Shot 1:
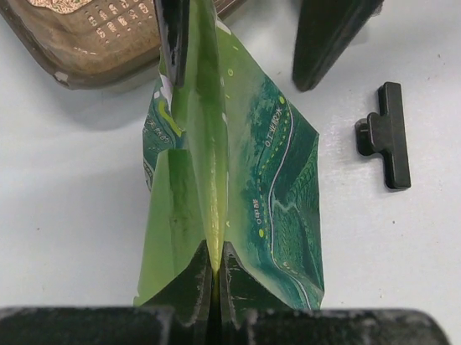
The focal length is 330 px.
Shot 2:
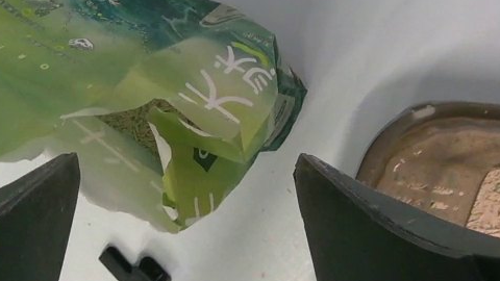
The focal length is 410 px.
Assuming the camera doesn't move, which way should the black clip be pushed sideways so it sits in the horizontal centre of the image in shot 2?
Right.
